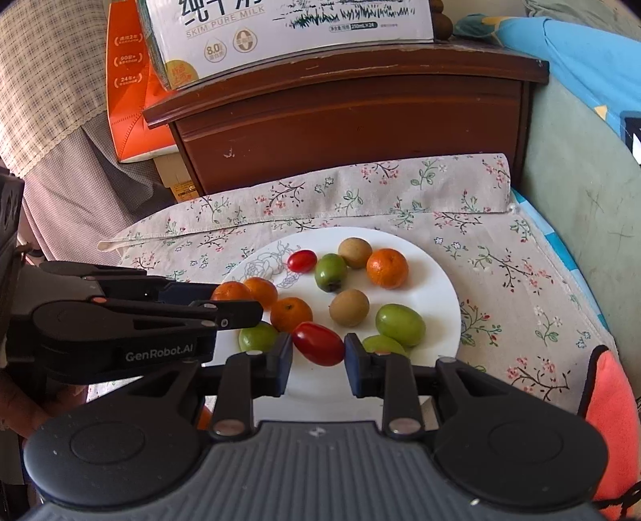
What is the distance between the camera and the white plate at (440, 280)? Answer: I'd say 22.6 centimetres.
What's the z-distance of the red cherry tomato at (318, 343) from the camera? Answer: About 13.5 centimetres from the camera.
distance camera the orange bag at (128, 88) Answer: 37.9 centimetres.
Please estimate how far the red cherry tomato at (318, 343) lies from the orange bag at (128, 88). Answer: Roughly 54.9 centimetres in a straight line.
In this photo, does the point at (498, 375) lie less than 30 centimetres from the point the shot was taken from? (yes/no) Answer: Yes
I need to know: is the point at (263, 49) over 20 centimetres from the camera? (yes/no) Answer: Yes
